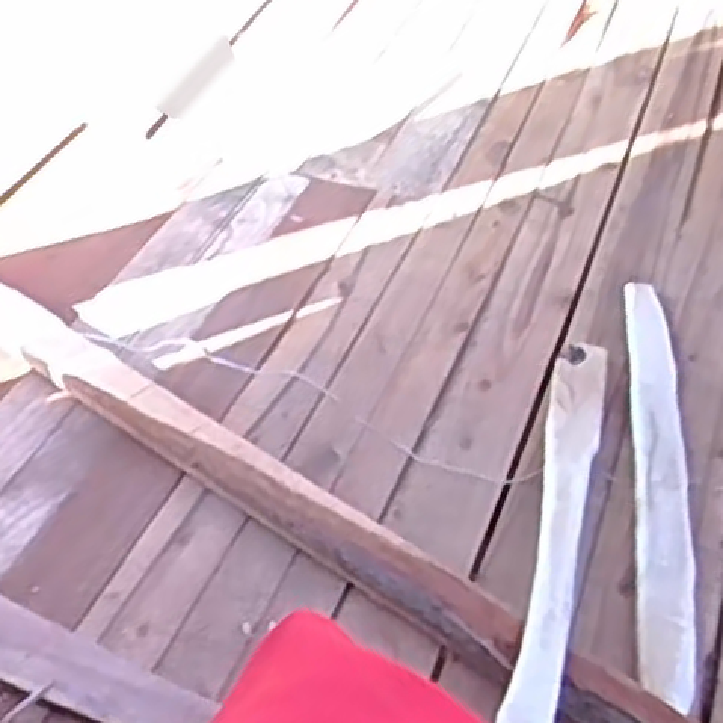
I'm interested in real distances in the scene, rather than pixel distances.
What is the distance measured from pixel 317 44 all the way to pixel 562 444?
82.7 cm

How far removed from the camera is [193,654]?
2.622 ft

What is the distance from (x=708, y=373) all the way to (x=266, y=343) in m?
0.433

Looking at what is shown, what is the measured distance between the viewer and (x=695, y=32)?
5.073 ft

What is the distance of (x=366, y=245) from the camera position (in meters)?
1.165

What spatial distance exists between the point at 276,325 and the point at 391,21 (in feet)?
2.343

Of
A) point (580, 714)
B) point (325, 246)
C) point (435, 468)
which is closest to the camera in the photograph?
point (580, 714)

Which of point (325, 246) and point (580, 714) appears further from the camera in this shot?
point (325, 246)

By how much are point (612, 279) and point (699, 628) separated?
0.422 m

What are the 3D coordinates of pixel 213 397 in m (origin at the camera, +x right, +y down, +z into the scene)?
(-0.137, 0.033, 0.994)

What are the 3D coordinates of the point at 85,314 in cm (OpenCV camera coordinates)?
(-28.2, -4.8, 109.0)

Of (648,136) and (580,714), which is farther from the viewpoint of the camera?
(648,136)

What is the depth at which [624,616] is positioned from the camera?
83.5cm

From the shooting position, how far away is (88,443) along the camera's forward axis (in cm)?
94.6

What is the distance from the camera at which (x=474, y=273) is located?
3.722ft

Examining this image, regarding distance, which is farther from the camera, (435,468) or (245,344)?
(245,344)

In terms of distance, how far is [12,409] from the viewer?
983mm

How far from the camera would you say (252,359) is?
102.3 centimetres

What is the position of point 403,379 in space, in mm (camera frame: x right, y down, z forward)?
(40, 17, 1017)

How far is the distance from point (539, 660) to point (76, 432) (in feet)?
1.484

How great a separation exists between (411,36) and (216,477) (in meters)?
0.868

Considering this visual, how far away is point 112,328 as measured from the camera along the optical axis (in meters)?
1.073

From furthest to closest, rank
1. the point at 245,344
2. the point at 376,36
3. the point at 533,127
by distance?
the point at 376,36
the point at 533,127
the point at 245,344
